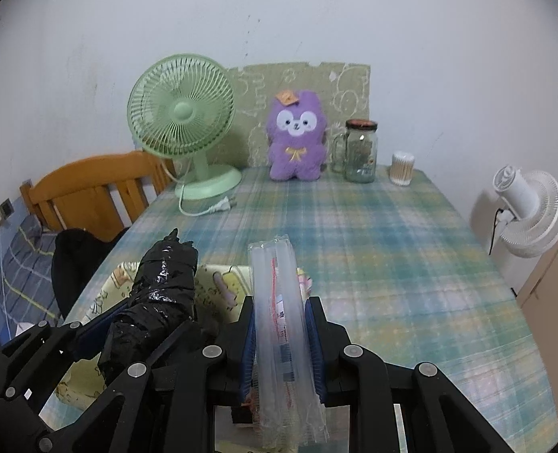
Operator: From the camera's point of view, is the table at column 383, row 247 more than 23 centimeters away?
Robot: yep
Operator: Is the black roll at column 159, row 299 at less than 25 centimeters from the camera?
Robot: yep
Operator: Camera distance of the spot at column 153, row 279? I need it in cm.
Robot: 12.8 centimeters from the camera.
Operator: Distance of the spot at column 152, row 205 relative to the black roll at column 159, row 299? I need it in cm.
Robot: Best guess: 50.2 centimeters.
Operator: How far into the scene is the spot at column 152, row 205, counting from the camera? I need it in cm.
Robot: Looks like 54.7 centimeters.
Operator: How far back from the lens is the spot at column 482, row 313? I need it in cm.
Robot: Its depth is about 23.1 centimeters.
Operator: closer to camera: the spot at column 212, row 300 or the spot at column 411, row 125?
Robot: The spot at column 212, row 300 is closer to the camera.
